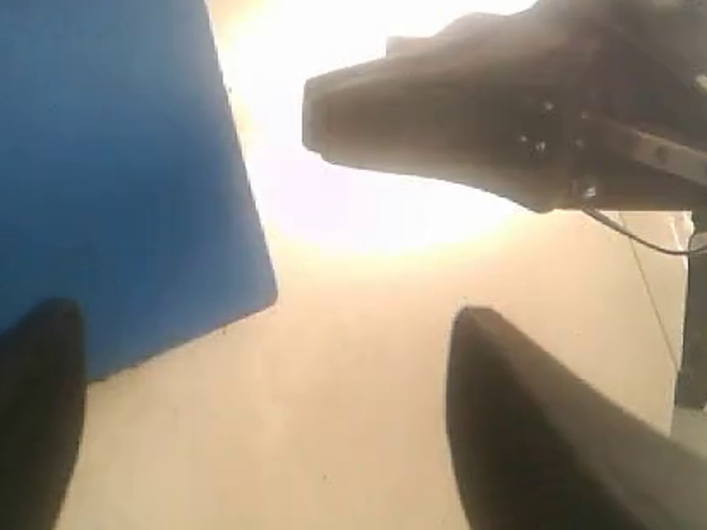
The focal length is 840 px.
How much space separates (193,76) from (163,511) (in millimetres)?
113

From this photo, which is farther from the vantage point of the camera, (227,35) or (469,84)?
(227,35)

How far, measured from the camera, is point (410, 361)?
0.345 m

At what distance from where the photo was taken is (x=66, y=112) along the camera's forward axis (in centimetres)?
18.6

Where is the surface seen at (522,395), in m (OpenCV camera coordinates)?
(0.019, 0.014, 0.098)

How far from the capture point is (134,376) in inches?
8.35

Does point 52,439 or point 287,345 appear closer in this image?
point 52,439

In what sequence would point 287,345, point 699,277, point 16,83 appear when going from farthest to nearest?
1. point 699,277
2. point 287,345
3. point 16,83

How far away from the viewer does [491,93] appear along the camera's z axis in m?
0.221

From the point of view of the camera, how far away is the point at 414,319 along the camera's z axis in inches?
14.09

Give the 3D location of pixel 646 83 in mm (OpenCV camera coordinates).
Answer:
(78, -49, 229)

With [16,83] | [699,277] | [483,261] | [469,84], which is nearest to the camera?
[16,83]

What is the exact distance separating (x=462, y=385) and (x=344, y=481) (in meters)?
0.174

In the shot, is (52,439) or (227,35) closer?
(52,439)

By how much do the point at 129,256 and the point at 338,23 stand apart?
20.6 centimetres

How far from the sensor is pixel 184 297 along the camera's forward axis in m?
0.212

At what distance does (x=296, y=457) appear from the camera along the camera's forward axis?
0.863 ft

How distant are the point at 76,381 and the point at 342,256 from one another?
0.212 m

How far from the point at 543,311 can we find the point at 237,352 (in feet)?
0.970

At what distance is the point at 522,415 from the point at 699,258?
113.8 cm

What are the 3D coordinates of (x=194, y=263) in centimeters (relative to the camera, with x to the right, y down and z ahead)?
(-4.1, 0.0, 21.7)

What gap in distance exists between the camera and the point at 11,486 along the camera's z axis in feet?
0.287

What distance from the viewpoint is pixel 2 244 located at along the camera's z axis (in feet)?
0.544
